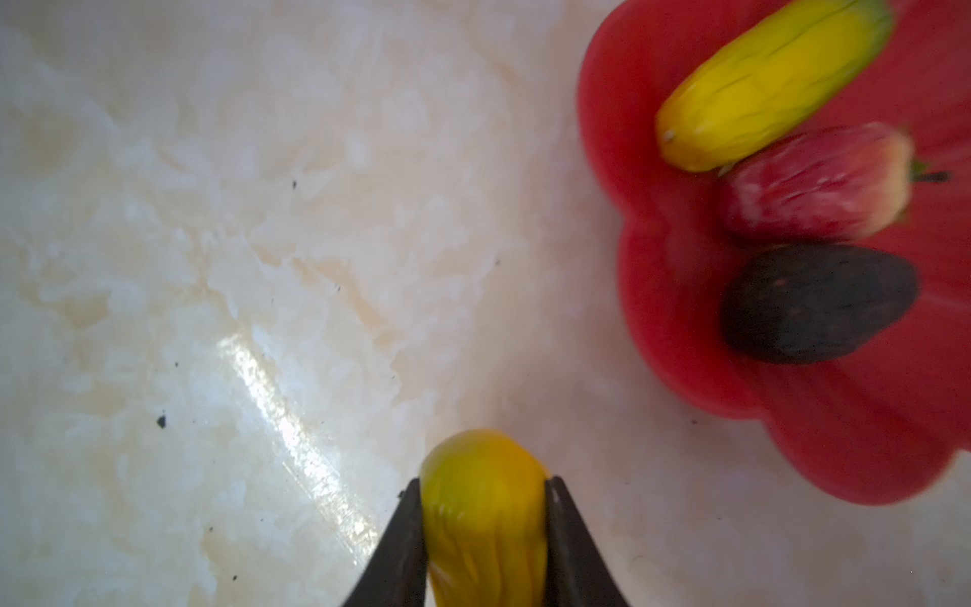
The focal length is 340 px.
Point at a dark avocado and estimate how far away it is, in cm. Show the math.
Position in the image: (810, 300)
Edges: (819, 244), (819, 361)
Span in the image = 361 − 244 = 117 px
True span ≈ 4.6 cm
Distance = focal length × true span / span in the image = 340 × 4.6 / 117 = 13.4 cm
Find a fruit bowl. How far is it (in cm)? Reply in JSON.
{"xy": [865, 418], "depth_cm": 14.8}
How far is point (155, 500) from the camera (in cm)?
14.6
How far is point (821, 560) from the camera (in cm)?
18.0
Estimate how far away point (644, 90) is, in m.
0.154
